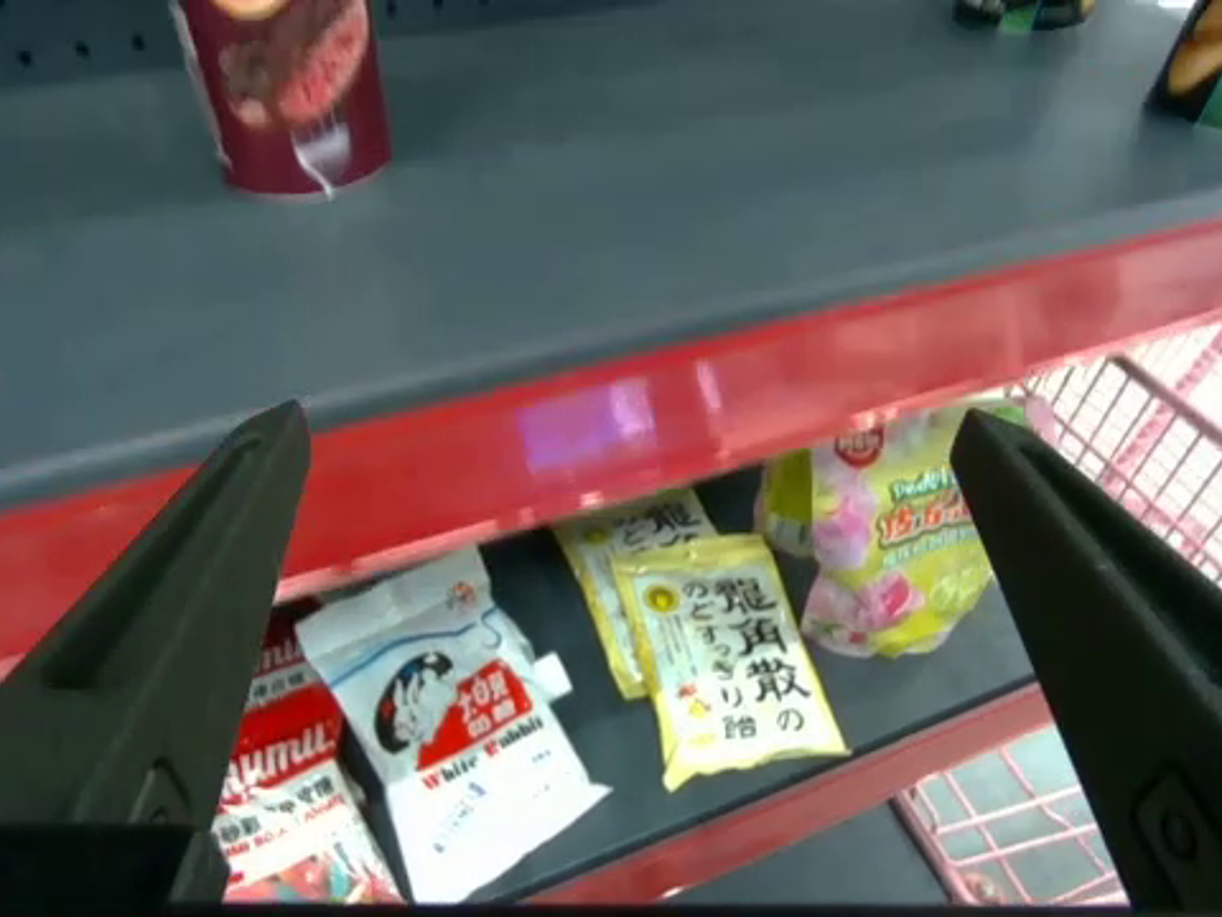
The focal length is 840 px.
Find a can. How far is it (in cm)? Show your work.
Location: (278, 52)
Opposite edges: (204, 98), (383, 98)
Apparent size = 383 - 204 = 179 px
Actual size: about 6.2 cm
Depth = focal length * actual size / apparent size = 840 * 6.2 / 179 = 29.1 cm
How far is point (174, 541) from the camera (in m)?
0.10
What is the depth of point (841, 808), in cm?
60.0
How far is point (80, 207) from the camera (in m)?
0.32
